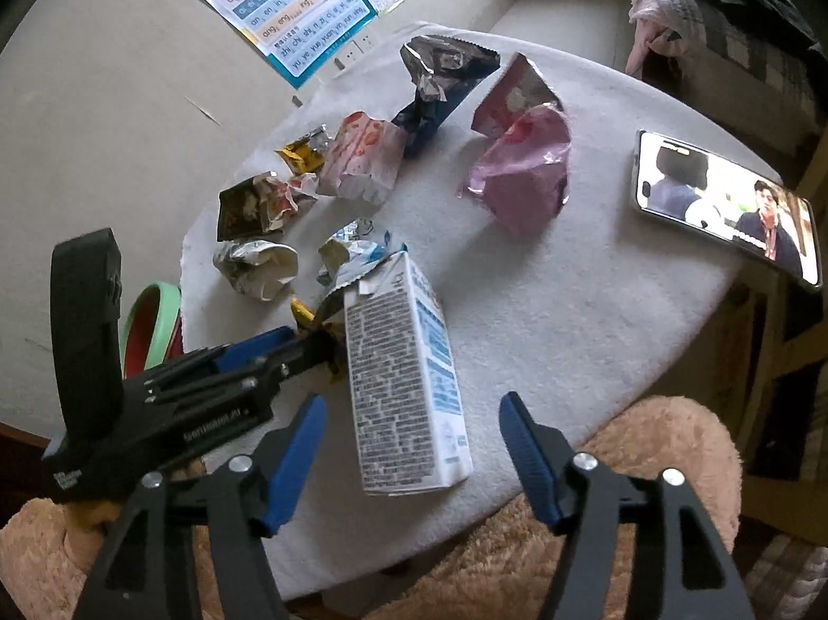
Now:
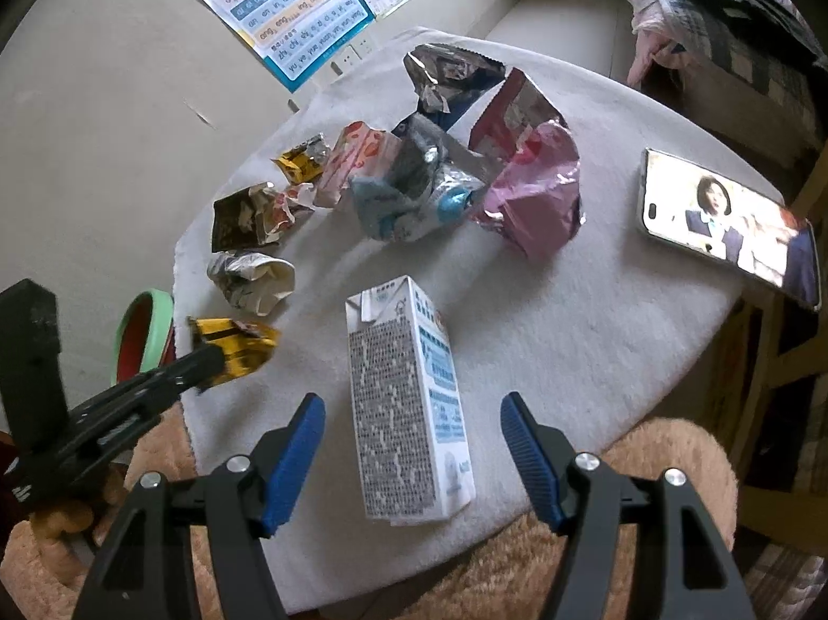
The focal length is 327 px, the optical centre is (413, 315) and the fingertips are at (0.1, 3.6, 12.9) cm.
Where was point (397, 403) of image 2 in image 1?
[395, 371]
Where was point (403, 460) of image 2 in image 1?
[402, 428]
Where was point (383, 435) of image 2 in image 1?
[381, 404]
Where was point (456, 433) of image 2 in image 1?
[453, 406]
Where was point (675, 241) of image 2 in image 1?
[670, 218]
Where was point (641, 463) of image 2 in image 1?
[640, 439]
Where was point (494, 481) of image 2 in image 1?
[492, 459]
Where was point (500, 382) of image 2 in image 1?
[496, 358]
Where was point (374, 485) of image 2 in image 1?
[372, 455]
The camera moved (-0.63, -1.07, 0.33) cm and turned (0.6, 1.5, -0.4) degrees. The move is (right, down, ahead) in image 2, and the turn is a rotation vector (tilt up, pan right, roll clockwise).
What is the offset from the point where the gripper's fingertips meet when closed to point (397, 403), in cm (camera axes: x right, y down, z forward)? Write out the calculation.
Same point in image 1: (395, 371)
Lens distortion: small
Corrected for the turn = (395, 371) rotated by (-0.6, -1.5, 0.4) degrees = (386, 374)
Disparity in y = 374 - 403 = -29 px
Pixels from centre = 374 - 315 = 59 px
Depth = (focal length × move down - pixels from centre × move ahead) / disparity = (327 × (-1.07) - 59 × 0.33) / (-29) = (-349.89 - 19.47) / (-29) = -369.36 / (-29) = 12.7 cm
Right of the camera = (x - centre x) × depth / focal length = (397 - 413) × 12.7 / 327 = -0.6 cm
Down from the camera = (y - centre y) × depth / focal length = (403 - 315) × 12.7 / 327 = 3.4 cm
From the fingertips = (right, down, depth) - fingertips = (-0.6, 3.4, 12.7) - (0.1, 3.6, 12.9) = (-0.7, -0.2, -0.2) cm
Is that point where the fingertips would close? yes
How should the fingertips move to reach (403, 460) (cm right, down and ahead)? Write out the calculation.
Same point in image 1: (402, 428)
Lens distortion: too large to triangulate
Estimated depth ≈ 12.4 cm
Right of the camera ≈ -0.4 cm
Down from the camera ≈ 5.9 cm
From the fingertips = (right, down, depth) - fingertips = (-0.4, 5.9, 12.4) - (0.1, 3.6, 12.9) = (-0.5, 2.3, -0.5) cm
Is that point where the fingertips would close? no
